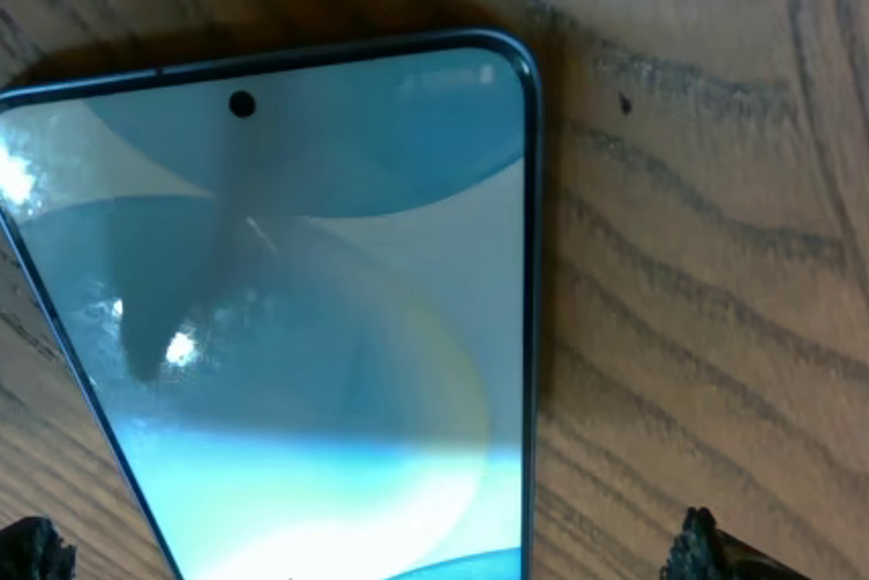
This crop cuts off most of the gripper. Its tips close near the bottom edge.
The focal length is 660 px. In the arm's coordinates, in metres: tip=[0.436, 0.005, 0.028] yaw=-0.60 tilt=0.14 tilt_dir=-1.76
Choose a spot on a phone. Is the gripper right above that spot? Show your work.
Phone: pixel (267, 208)
Spot straight below the gripper: (363, 436)
Error right in the picture ≈ -0.014 m
Error up in the picture ≈ 0.043 m
Picture right, in the arm's axes = (cos(yaw), sin(yaw)) = (cos(-0.60), sin(-0.60)) = (0.825, -0.565)
Picture up, in the arm's axes = (-sin(yaw), cos(yaw)) = (0.565, 0.825)
Move = error right × picture right + error up × picture up = -0.014 × (0.825, -0.565) + 0.043 × (0.565, 0.825) = (0.013, 0.043) m
New position = tip + move = (0.436, 0.005) + (0.013, 0.043) = (0.449, 0.048) m
Distance to move = √(0.013² + 0.043²) = 0.045 m
Lined up (within 0.02 m)? 0.045 ≥ 0.02, so no
